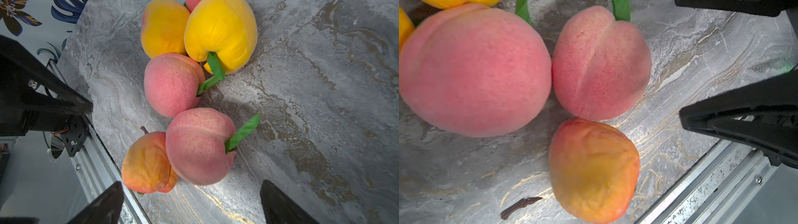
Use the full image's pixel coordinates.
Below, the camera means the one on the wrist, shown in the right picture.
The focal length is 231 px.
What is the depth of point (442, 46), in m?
0.12
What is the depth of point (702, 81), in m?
0.27
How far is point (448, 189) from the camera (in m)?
0.17
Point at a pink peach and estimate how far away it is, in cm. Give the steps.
Location: (600, 61)
Opposite edges: (573, 115), (625, 21)
Apparent size = sqrt((625 - 573)^2 + (115 - 21)^2) = 107 px
Actual size ≈ 6.9 cm
Depth = focal length * actual size / apparent size = 231 * 6.9 / 107 = 14.9 cm
